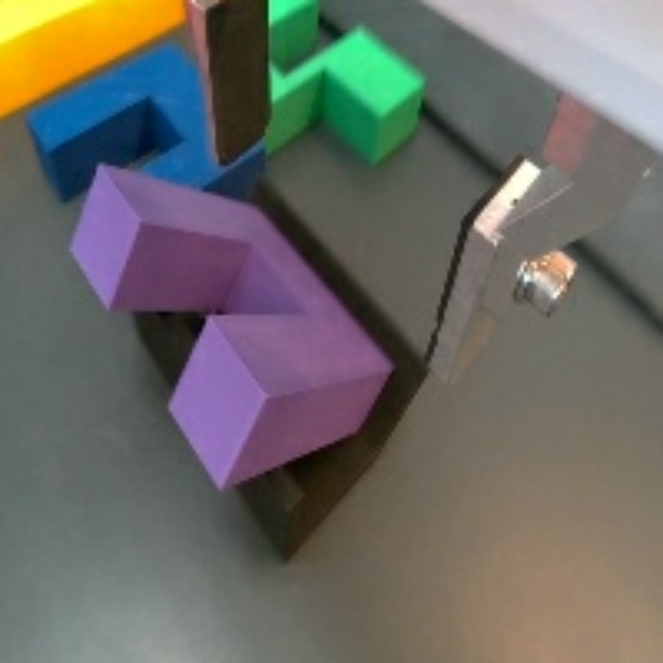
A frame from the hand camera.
From the viewpoint, the surface at x=359, y=183 is farther than the surface at x=147, y=187 by approximately 13.5 centimetres.
As far as I can tell, the surface at x=193, y=8 is 12.0 centimetres from the camera.
Of the surface at x=140, y=376 and the surface at x=349, y=74, the one with the larger depth is the surface at x=349, y=74.
